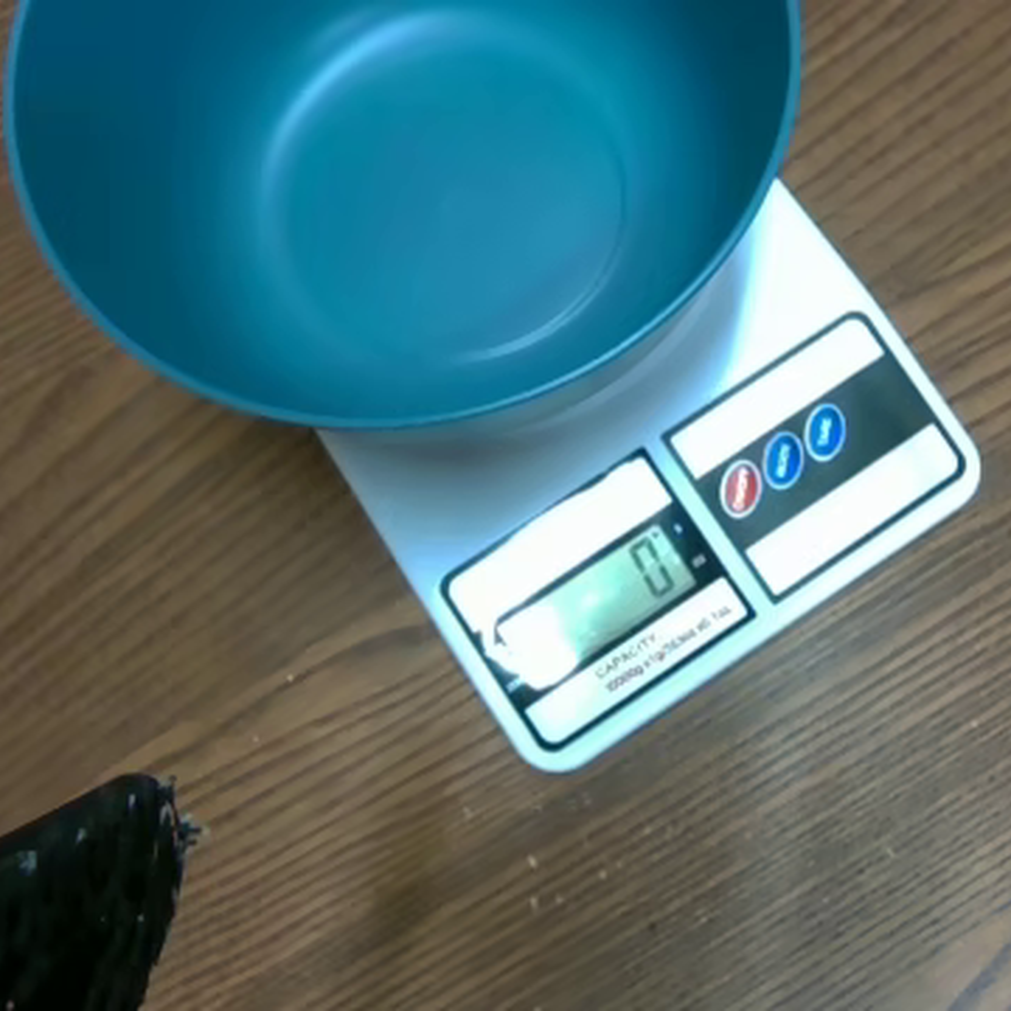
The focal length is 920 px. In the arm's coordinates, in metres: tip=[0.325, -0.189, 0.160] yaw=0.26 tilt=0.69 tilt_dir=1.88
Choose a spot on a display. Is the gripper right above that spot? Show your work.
Display: at (636, 579)
Where the gripper would land: (643, 767)
Gap right in the image: about -0.001 m
Gap up in the image: about 0.050 m
Image right, in the arm's axes = (cos(yaw), sin(yaw)) = (cos(0.26), sin(0.26)) = (0.966, 0.257)
Image up, in the arm's axes = (-sin(yaw), cos(yaw)) = (-0.257, 0.966)
Move = gap right * image right + gap up * image up = -0.001 * (0.966, 0.257) + 0.050 * (-0.257, 0.966) = (-0.014, 0.048) m
New position = tip + move = (0.325, -0.189) + (-0.014, 0.048) = (0.311, -0.141) m
Distance to move = sqrt((-0.014)^2 + 0.048^2) = 0.050 m
Lined up (within 0.02 m)? 0.050 >= 0.02, so no
